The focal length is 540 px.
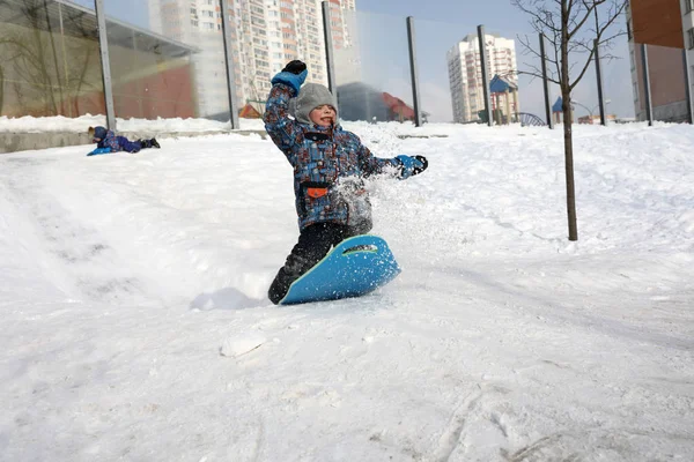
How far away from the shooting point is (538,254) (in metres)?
5.32

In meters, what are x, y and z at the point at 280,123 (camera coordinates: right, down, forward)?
(-0.42, -0.68, 3.42)

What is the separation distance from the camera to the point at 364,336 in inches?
86.1

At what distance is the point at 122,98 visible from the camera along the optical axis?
9.54m

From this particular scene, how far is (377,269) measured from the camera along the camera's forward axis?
3.09 meters

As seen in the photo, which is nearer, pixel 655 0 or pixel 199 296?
pixel 199 296

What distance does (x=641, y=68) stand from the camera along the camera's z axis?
629 inches

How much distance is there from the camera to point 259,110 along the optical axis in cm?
1074

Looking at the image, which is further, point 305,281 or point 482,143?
point 482,143

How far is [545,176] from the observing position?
813 cm

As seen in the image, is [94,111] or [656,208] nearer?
[656,208]

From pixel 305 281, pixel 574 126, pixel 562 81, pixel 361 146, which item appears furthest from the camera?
pixel 574 126

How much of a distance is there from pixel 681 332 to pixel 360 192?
6.31 ft

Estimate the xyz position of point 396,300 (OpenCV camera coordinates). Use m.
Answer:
(0.26, 0.37, 2.90)

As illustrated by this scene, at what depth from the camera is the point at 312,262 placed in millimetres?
3244

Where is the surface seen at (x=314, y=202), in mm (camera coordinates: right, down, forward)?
(-202, -174, 3332)

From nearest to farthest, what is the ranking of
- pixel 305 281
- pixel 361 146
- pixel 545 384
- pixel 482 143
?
pixel 545 384 < pixel 305 281 < pixel 361 146 < pixel 482 143

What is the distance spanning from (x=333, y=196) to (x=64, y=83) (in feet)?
25.7

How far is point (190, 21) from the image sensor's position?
10156 mm

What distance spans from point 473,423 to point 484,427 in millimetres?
35

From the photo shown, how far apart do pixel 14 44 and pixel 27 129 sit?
1478mm

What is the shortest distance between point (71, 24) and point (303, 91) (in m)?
7.78

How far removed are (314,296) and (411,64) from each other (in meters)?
9.90
